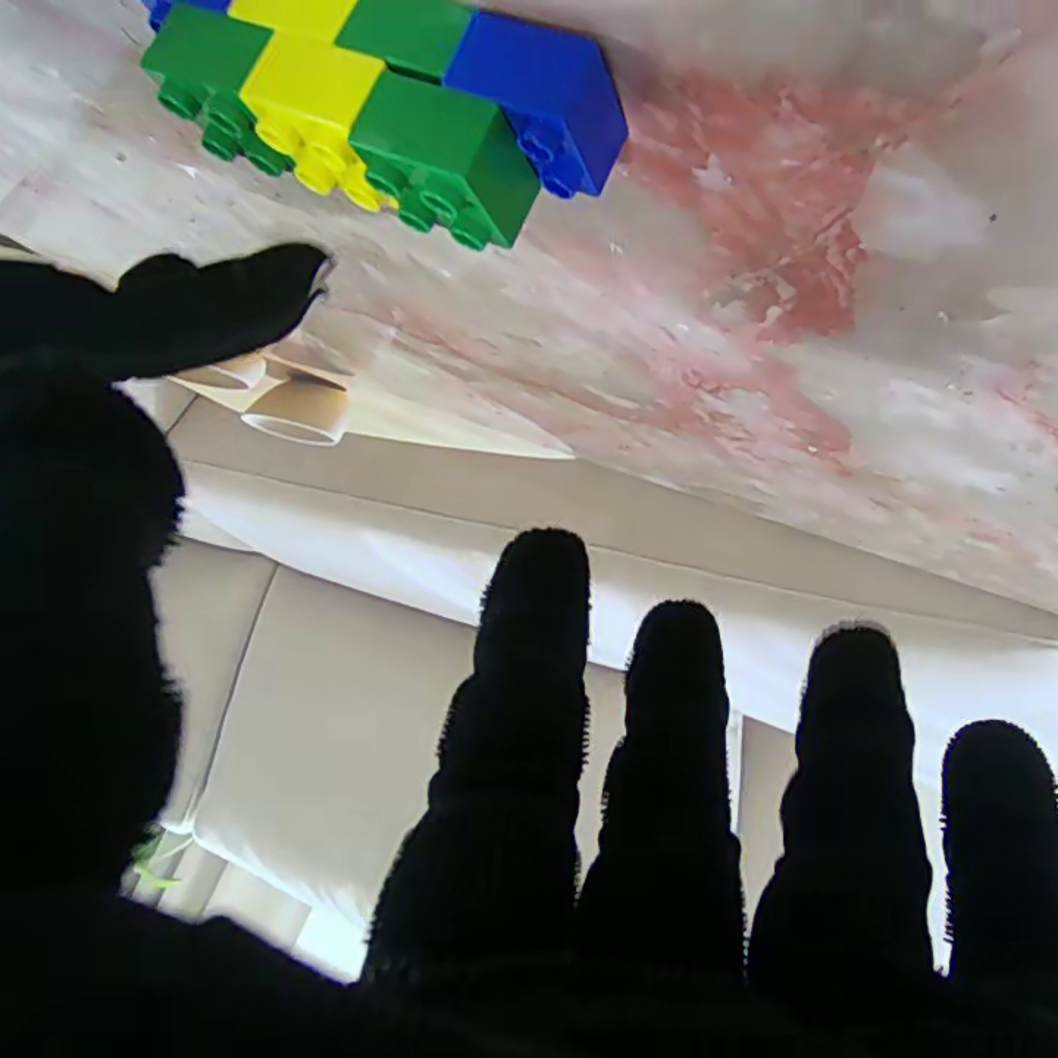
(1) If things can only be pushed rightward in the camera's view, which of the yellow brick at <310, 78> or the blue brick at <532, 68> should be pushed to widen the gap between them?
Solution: the blue brick
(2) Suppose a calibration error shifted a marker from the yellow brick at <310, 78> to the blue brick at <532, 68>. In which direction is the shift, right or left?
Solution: right
